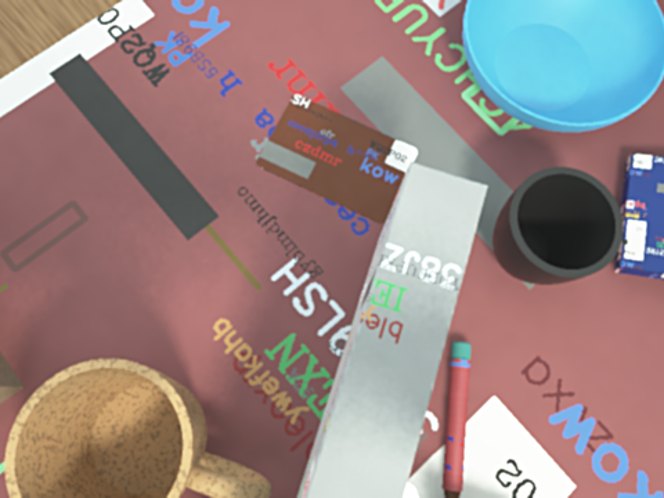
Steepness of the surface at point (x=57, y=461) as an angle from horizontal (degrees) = 84
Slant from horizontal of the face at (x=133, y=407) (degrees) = 0
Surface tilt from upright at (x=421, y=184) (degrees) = 90
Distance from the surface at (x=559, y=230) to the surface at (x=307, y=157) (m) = 0.155
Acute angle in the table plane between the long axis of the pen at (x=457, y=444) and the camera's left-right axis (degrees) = 83
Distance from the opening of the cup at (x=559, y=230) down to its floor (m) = 0.058
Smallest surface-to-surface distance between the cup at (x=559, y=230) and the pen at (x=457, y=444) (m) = 0.045
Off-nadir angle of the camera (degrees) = 14
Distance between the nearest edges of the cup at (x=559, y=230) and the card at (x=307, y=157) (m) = 0.060
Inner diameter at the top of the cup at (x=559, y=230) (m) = 0.050
